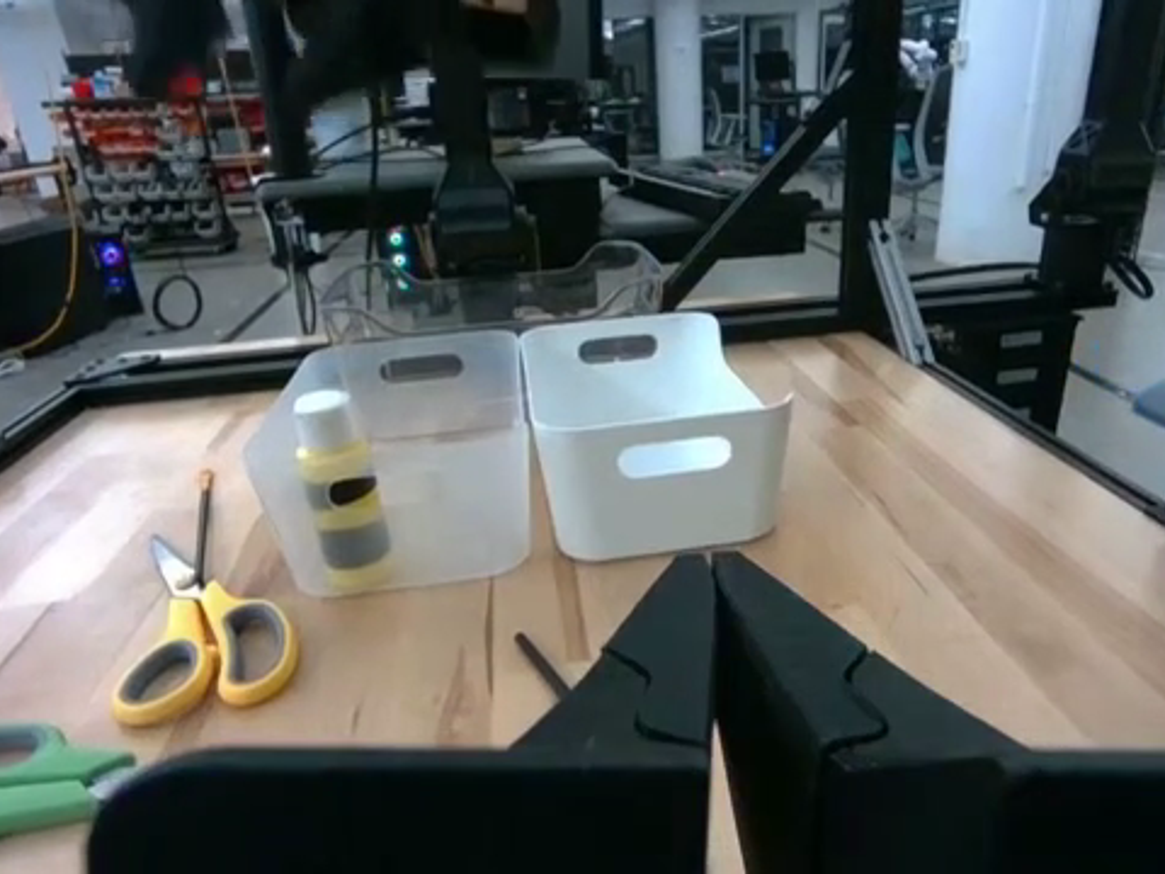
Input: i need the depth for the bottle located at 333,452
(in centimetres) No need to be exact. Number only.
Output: 37
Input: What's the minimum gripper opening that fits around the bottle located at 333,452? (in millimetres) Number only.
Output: 34
